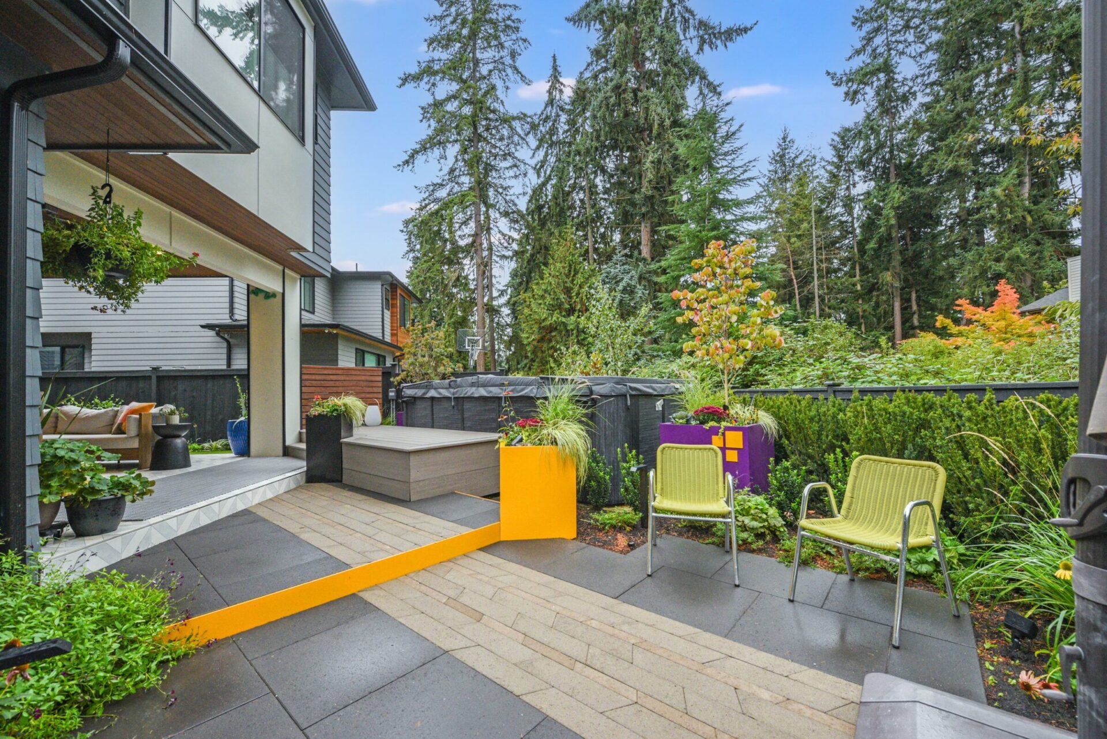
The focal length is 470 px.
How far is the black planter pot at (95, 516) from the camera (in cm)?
277.0
